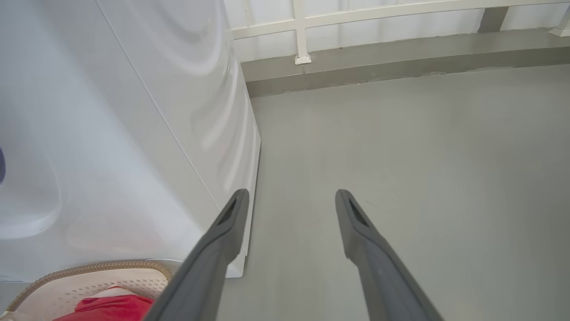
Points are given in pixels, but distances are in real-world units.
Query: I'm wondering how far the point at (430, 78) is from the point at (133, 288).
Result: I'd say 115.8 centimetres.
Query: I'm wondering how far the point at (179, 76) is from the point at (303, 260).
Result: I'd say 39.7 centimetres.
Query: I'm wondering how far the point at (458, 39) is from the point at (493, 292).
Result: I'd say 110.0 centimetres.
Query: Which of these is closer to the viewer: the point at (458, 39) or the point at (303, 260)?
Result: The point at (303, 260), by the look of it.
